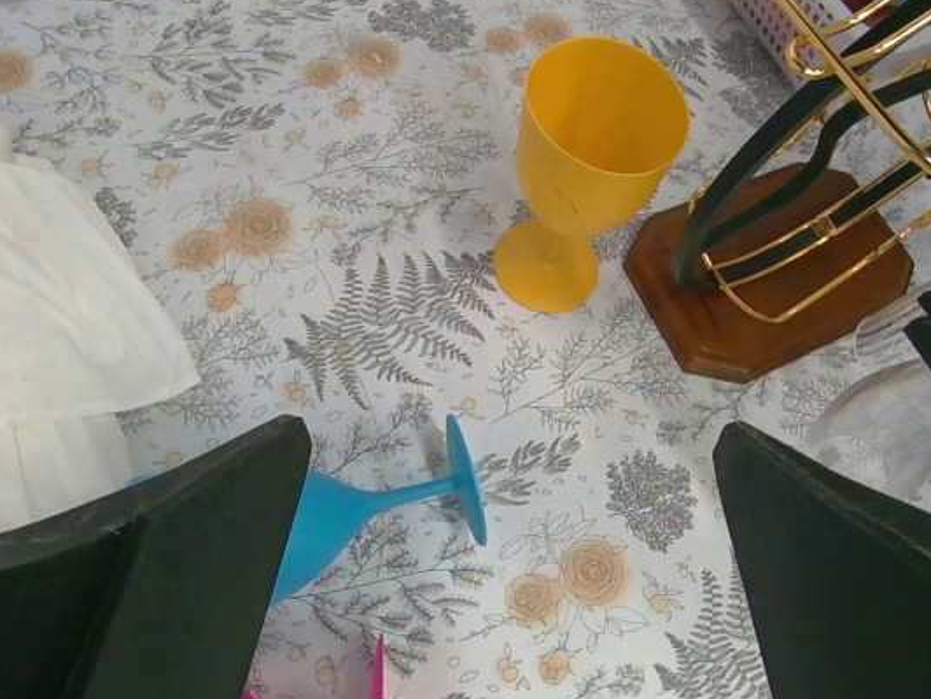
Ignore everything else; how wide is the yellow goblet in inches? 2.8 inches
Range to the yellow goblet in inches? 14.8 inches
What's the camera depth reading for the white cloth at pixel (67, 344) in inches? 15.2 inches
